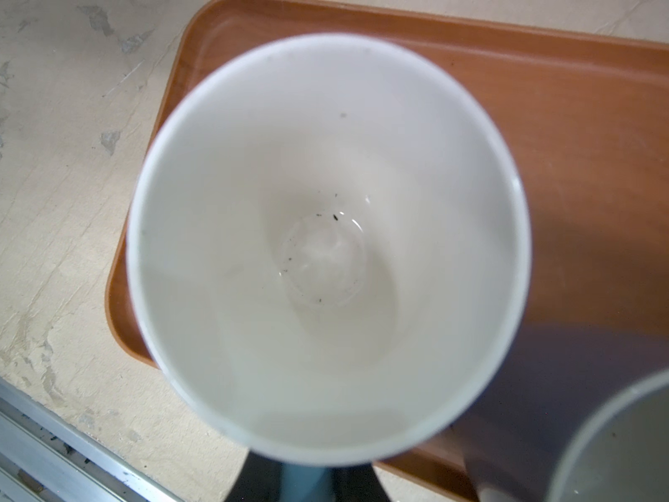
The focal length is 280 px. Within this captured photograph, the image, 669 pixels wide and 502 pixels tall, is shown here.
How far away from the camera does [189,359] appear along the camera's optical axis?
0.059 m

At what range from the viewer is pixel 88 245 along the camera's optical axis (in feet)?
0.596

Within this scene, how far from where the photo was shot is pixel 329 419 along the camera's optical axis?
64 millimetres

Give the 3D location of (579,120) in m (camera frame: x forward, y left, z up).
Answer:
(0.161, -0.127, 0.064)

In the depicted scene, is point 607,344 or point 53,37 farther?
point 53,37

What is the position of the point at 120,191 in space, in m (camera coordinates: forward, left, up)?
(0.183, 0.150, 0.039)

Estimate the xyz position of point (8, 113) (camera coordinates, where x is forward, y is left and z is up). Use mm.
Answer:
(196, 258, 102)

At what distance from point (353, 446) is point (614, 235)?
17.3 cm

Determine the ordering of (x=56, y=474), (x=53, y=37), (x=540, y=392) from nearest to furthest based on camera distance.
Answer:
1. (x=540, y=392)
2. (x=56, y=474)
3. (x=53, y=37)

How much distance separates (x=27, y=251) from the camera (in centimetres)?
18.5

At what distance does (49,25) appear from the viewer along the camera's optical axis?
0.654 feet

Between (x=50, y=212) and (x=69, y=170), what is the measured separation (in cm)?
3.2

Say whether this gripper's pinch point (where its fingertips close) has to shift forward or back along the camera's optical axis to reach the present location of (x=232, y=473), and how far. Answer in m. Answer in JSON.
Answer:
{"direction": "forward", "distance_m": 0.068}

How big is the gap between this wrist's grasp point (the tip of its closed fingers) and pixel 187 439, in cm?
12.3

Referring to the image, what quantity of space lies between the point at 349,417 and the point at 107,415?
7.76 inches

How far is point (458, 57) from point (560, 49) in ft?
0.158

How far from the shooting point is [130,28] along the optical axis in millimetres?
193

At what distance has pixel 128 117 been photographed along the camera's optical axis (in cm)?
18.7

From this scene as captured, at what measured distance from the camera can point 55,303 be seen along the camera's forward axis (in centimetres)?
18.0

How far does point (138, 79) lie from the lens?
0.189 metres

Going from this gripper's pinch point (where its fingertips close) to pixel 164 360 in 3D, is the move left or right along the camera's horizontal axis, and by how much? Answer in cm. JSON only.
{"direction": "left", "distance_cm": 2.3}

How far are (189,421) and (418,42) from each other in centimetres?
25.4

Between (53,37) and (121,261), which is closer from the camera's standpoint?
(121,261)

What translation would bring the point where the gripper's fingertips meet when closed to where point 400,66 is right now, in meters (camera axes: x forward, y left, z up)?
(-0.034, -0.024, 0.085)

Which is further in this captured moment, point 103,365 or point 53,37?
point 53,37

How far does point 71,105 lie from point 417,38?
247 millimetres

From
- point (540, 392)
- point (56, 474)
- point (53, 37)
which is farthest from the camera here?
point (53, 37)
